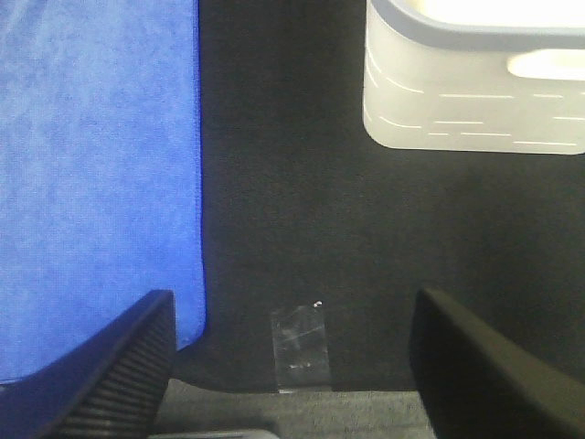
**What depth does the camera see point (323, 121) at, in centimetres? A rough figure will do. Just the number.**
44

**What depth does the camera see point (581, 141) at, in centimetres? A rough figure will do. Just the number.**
37

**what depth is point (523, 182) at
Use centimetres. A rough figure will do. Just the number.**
41

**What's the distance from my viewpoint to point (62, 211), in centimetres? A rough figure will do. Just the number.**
43

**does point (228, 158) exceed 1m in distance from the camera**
Nope.

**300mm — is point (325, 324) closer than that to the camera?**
Nope.

